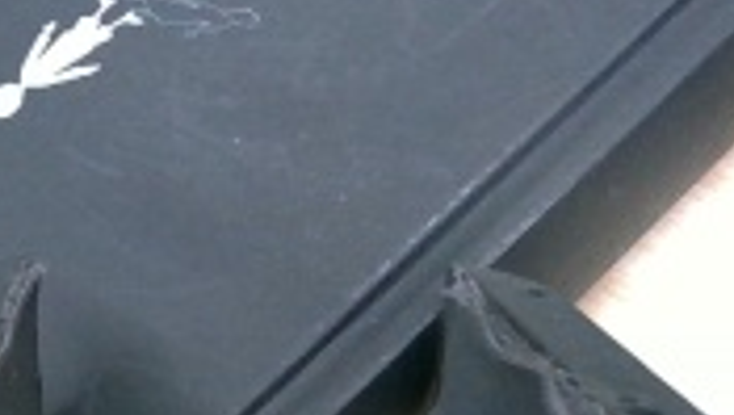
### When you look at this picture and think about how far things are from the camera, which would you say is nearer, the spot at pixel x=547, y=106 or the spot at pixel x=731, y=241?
The spot at pixel x=547, y=106

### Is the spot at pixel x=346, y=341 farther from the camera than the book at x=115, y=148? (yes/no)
No

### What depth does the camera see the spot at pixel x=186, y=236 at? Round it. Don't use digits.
Eleven centimetres

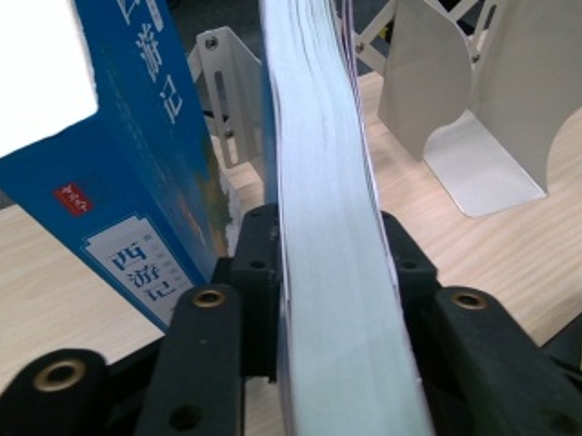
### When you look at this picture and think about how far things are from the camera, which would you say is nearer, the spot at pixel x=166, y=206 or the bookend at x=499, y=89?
The spot at pixel x=166, y=206

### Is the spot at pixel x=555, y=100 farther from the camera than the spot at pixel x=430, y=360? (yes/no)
Yes

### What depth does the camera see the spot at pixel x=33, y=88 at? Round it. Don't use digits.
Ten centimetres

